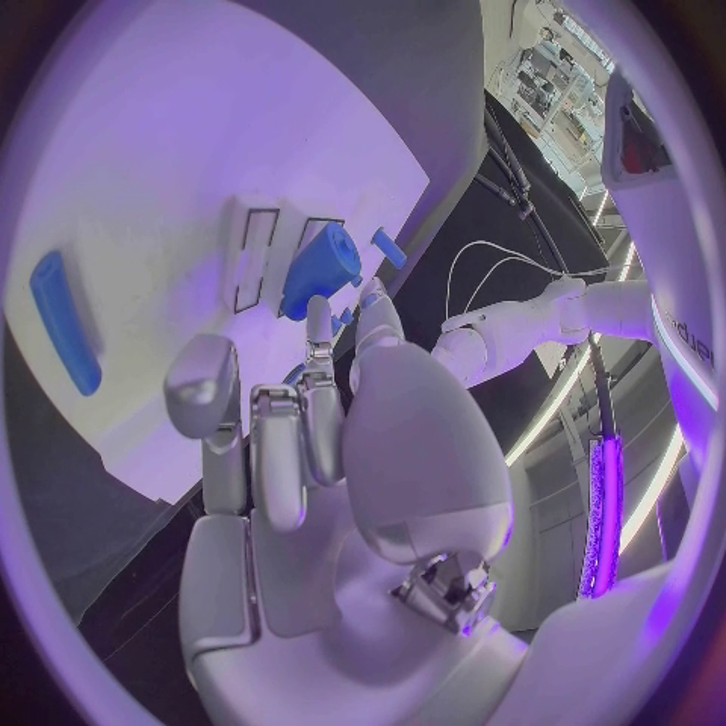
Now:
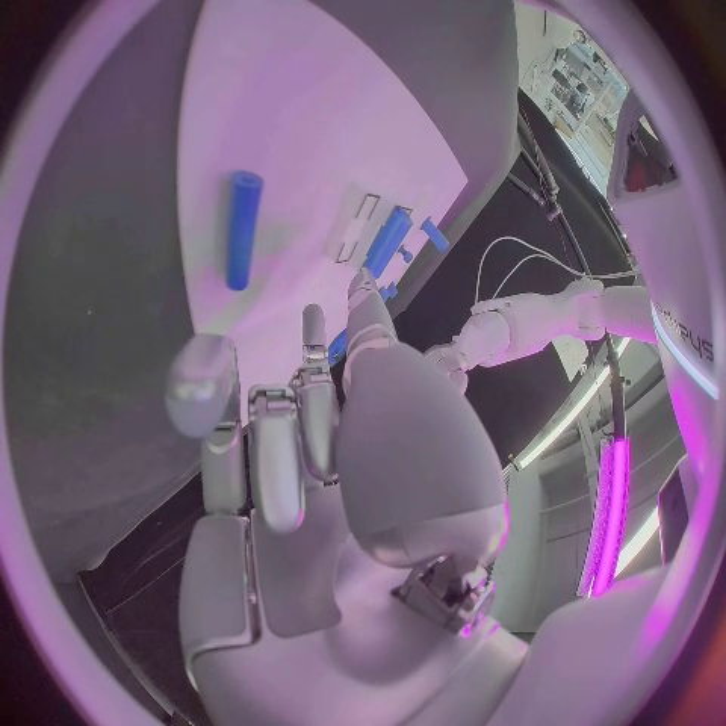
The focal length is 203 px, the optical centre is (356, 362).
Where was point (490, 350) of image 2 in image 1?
[465, 372]
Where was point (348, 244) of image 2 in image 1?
[250, 284]
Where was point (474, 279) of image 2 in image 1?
[442, 292]
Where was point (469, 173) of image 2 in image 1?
[432, 174]
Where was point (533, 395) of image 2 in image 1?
[513, 399]
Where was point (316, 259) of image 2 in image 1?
[210, 312]
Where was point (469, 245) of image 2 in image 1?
[437, 255]
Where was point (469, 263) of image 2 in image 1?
[438, 274]
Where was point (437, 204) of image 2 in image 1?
[392, 212]
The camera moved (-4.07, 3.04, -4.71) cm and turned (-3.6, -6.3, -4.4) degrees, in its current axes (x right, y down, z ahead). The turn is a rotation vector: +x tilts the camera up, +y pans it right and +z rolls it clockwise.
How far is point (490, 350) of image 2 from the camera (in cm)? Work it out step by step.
Match in image 1: (465, 372)
Lens distortion: too large to triangulate
Estimated depth ≈ 33.8 cm
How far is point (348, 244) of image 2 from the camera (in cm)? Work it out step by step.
Match in image 1: (250, 284)
Lens distortion: too large to triangulate
Estimated depth ≈ 15.3 cm
